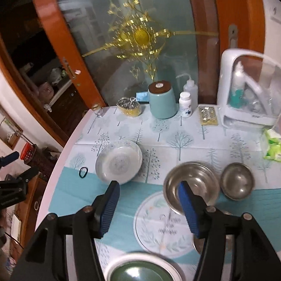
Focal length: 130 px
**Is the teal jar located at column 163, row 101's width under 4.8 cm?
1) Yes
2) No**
2

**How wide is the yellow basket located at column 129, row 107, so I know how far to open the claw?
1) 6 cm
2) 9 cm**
2

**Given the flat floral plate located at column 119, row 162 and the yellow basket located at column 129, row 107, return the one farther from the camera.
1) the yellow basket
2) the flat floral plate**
1

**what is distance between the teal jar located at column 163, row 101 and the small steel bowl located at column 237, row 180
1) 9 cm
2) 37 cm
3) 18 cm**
2

